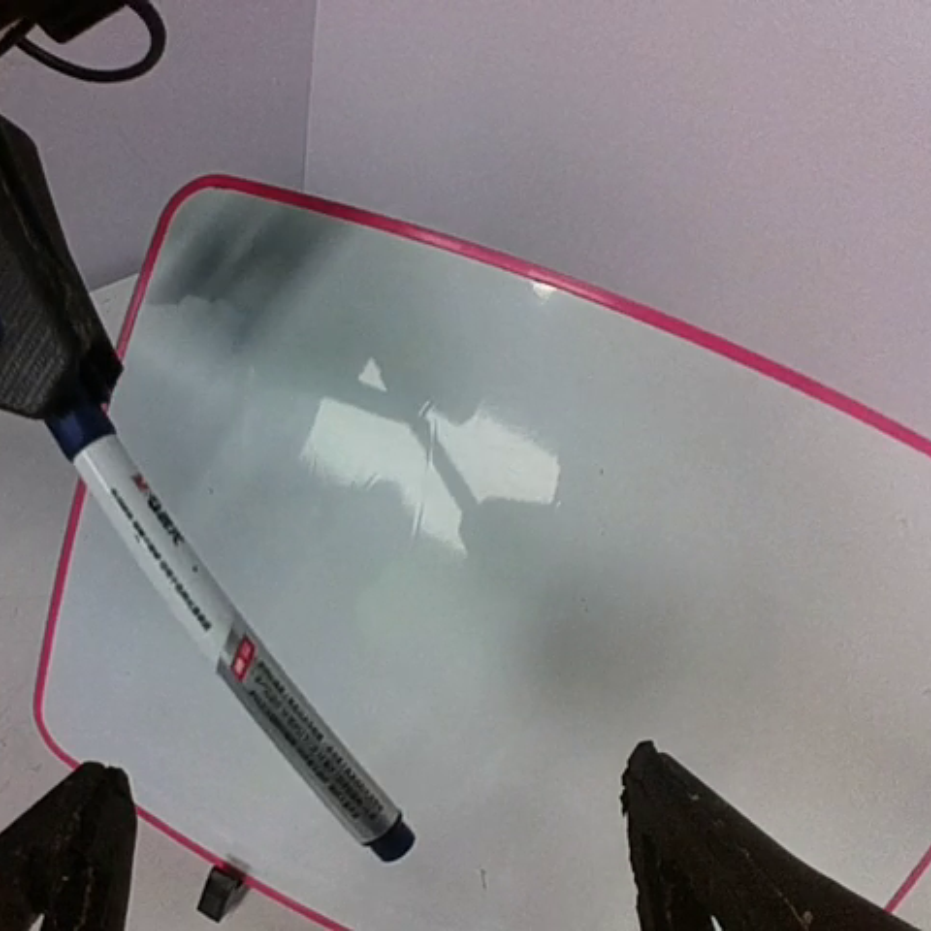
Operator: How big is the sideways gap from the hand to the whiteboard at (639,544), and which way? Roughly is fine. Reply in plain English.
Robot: That's 9 centimetres to the right.
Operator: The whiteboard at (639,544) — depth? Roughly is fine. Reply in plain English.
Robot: Maybe 22 centimetres.
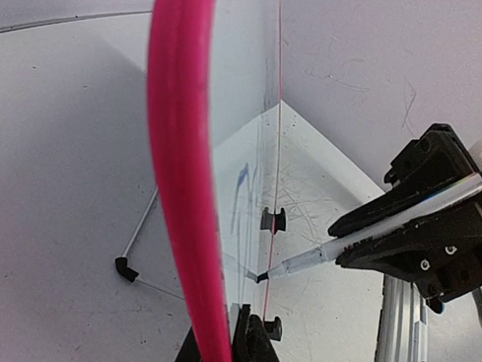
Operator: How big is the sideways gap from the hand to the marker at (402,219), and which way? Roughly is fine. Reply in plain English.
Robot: That's 8 centimetres to the right.
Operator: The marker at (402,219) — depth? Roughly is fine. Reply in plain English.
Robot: Maybe 14 centimetres.
